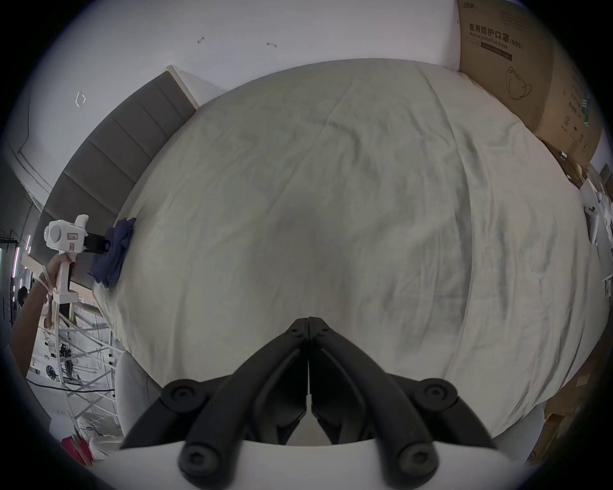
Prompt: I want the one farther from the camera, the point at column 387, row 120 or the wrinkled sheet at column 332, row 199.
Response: point at column 387, row 120

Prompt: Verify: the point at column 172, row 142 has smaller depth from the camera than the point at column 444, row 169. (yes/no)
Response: no

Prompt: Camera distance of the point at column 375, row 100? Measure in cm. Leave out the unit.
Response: 28

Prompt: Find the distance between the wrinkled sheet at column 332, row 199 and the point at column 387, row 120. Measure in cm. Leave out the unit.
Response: 19

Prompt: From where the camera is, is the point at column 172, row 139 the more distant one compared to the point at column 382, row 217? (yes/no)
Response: yes

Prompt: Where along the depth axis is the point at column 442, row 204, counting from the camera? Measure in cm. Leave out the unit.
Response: 16

